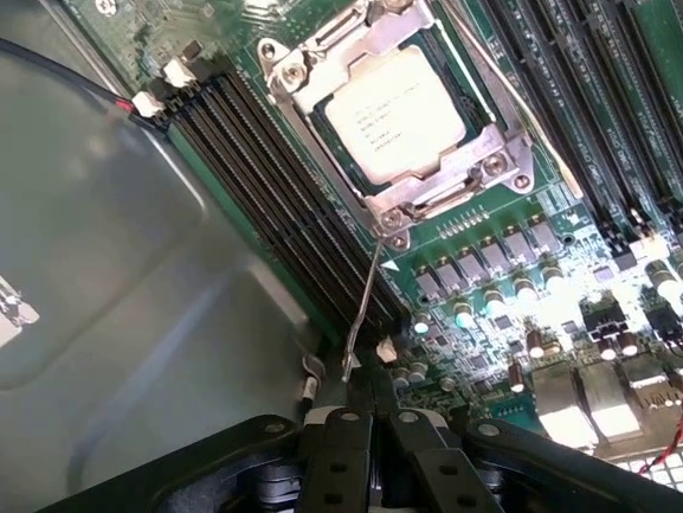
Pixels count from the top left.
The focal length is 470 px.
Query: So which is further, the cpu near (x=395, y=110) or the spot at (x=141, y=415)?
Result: The cpu near (x=395, y=110).
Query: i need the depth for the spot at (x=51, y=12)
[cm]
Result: The depth is 18.4 centimeters.
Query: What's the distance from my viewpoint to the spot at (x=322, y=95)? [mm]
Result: Roughly 175 millimeters from the viewpoint.
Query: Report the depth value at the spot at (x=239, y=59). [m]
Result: Close to 0.184 meters.
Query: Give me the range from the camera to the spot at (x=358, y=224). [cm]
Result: It's about 20.8 centimeters away.
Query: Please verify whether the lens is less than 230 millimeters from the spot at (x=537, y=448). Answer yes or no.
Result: Yes.
